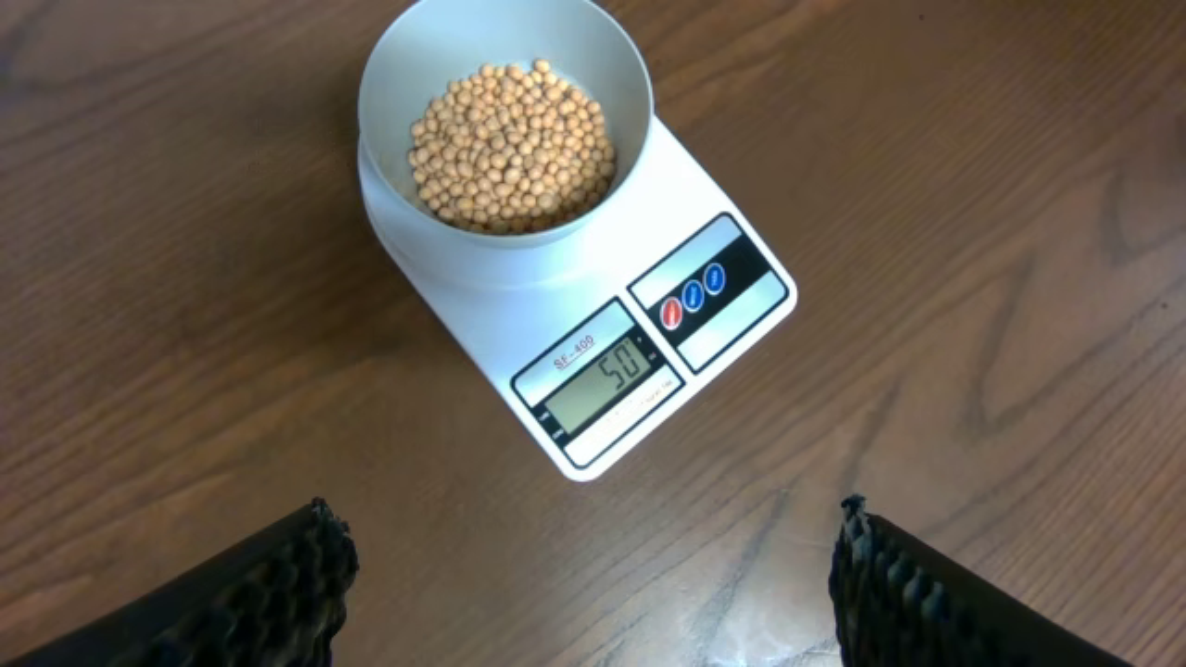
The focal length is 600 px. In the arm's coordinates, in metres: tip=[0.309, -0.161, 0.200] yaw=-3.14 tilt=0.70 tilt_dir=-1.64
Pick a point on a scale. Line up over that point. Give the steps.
Scale: at (603, 312)
Going straight down, the gripper lands at: (568, 502)
Error right in the picture ≈ 0.014 m
Error up in the picture ≈ 0.090 m
Picture right, in the arm's axes = (cos(yaw), sin(yaw)) = (cos(-3.14), sin(-3.14)) = (-1.000, -0.002)
Picture up, in the arm's axes = (-sin(yaw), cos(yaw)) = (0.002, -1.000)
Move = error right · picture right + error up · picture up = 0.014 · (-1.000, -0.002) + 0.090 · (0.002, -1.000) = (-0.014, -0.090) m
New position = tip + move = (0.309, -0.161) + (-0.014, -0.090) = (0.295, -0.251) m
Length of the move = √((-0.014)² + (-0.090)²) = 0.091 m
Lined up before the move (within 0.02 m)? 0.091 ≥ 0.02, so no
